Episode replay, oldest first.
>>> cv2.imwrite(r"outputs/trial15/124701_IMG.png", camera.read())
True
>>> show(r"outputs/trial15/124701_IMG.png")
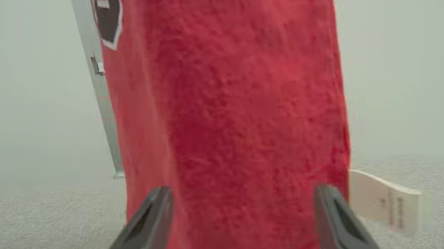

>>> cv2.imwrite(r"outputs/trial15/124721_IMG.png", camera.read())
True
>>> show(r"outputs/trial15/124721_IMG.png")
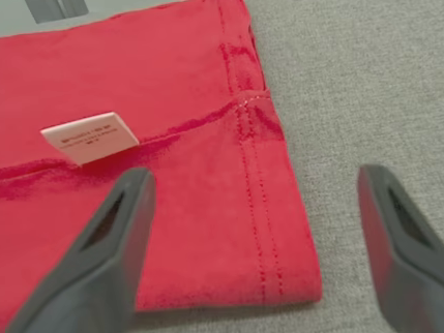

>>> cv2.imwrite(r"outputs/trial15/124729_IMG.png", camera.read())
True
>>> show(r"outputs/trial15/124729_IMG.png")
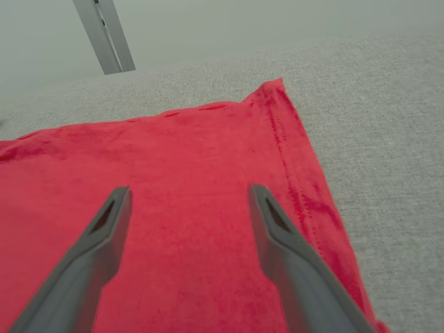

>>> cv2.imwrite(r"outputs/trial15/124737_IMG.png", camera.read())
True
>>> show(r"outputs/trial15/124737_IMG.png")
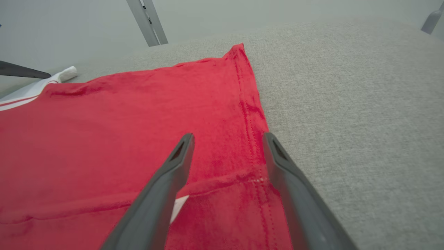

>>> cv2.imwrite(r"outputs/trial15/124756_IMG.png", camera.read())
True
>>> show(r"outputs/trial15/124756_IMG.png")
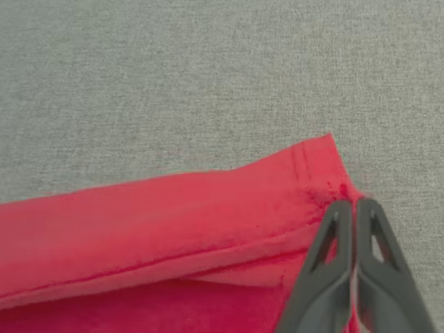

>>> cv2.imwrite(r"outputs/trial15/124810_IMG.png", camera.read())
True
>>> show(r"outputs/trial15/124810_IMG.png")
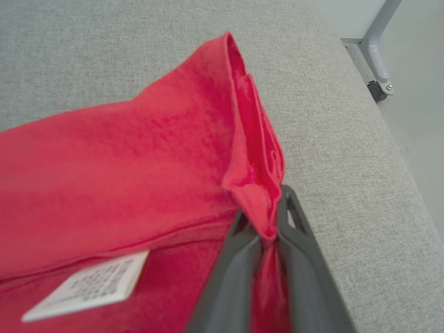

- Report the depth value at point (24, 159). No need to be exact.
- about 15 cm
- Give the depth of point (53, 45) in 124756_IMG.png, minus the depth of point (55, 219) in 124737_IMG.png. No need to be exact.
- 16 cm
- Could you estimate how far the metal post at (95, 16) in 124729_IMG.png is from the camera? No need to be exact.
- about 57 cm
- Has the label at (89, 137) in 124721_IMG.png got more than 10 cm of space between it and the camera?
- yep
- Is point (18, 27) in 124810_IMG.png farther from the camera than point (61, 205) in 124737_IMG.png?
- yep
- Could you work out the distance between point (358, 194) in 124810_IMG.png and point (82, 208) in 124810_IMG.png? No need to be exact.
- about 17 cm
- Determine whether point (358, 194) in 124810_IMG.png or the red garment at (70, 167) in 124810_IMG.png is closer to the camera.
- the red garment at (70, 167) in 124810_IMG.png
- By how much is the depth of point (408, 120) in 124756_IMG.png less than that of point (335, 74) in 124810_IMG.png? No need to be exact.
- 6 cm
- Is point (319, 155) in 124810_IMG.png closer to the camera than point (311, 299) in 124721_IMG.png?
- nope
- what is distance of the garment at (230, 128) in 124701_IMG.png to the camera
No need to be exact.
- about 15 cm
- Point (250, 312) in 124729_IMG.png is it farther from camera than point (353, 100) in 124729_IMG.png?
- nope
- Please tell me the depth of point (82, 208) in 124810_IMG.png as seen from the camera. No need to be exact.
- about 14 cm
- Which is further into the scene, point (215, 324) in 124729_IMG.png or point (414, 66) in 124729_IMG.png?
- point (414, 66) in 124729_IMG.png
